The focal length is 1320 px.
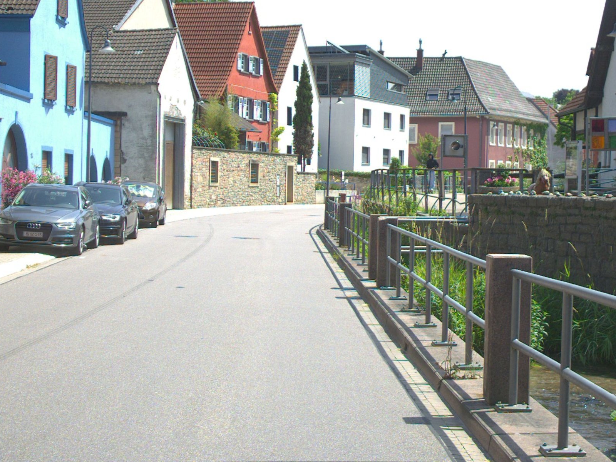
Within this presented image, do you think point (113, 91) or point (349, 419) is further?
point (113, 91)

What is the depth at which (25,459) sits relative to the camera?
7.85 m

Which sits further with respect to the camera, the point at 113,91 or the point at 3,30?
the point at 113,91

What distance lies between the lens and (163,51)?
58583mm

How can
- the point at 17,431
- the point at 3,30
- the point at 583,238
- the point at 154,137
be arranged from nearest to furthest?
the point at 17,431 → the point at 583,238 → the point at 3,30 → the point at 154,137

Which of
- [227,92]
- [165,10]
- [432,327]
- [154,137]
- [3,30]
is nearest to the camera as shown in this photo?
[432,327]

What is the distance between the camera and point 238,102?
68572 millimetres

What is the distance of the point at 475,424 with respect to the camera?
9641 millimetres

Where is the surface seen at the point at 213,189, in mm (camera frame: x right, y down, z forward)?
(-4577, -2006, 63976)

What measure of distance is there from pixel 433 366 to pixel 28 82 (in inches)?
1201

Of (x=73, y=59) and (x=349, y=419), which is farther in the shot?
(x=73, y=59)

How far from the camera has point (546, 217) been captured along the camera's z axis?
63.7ft

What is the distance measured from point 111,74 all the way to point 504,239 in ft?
129

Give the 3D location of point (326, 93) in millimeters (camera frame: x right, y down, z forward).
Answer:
(1091, -8209, 79107)

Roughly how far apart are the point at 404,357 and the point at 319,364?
60.7 inches

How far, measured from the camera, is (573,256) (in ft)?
61.6

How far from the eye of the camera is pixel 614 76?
54.1 m

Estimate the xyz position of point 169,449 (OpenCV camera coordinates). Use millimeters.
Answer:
(-870, 1365, 8299)

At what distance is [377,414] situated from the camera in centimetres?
1005

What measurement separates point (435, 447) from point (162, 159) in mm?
49174

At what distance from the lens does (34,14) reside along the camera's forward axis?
40.2m

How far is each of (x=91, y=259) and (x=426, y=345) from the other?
557 inches

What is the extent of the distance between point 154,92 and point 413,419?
159ft
